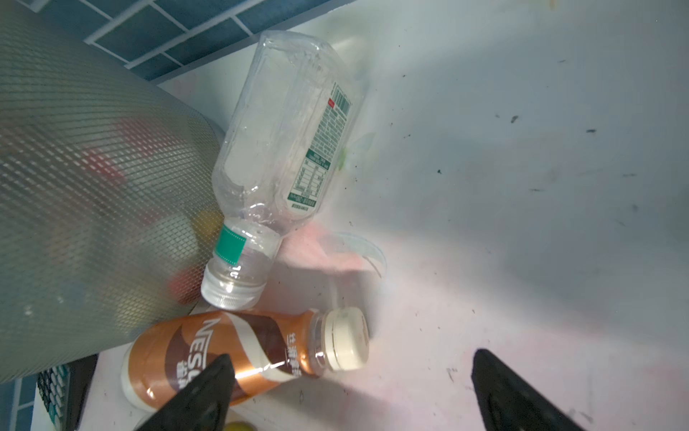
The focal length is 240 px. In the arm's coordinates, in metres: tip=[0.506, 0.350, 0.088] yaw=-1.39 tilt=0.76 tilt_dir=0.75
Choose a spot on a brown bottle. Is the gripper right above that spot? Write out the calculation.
Brown bottle: pixel (238, 354)
Spot straight below the gripper: (396, 325)
Offset right in the picture: about -0.081 m
Offset up in the picture: about -0.013 m
Picture right, in the arm's axes = (cos(yaw), sin(yaw)) = (cos(-1.39), sin(-1.39)) = (0.180, -0.984)
Picture up, in the arm's axes = (-sin(yaw), cos(yaw)) = (0.984, 0.180)
Move = offset right * picture right + offset up * picture up = -0.081 * (0.180, -0.984) + (-0.013) * (0.984, 0.180) = (-0.027, 0.077) m
Target = tip + move = (0.506, 0.350) + (-0.027, 0.077) = (0.479, 0.427) m
Length of the move = sqrt((-0.027)^2 + 0.077^2) = 0.082 m
Lined up (within 0.02 m)? 0.082 >= 0.02, so no
